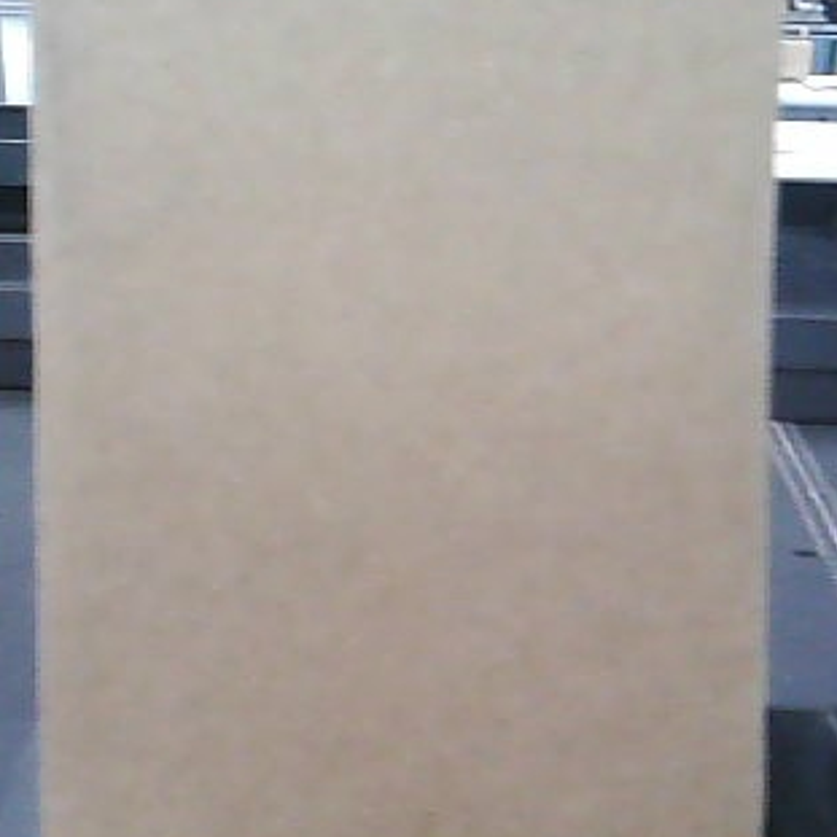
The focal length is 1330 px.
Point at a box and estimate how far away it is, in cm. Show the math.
Position in the image: (407, 485)
Edge pixels: (36, 481), (768, 481)
Size in the image = 768 - 36 = 732 px
Actual size ≈ 5.0 cm
Distance from the camera = focal length * actual size / size in the image = 1330 * 5.0 / 732 = 9.1 cm
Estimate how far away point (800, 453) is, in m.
0.96
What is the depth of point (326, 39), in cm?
8.8
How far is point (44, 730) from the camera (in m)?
0.09
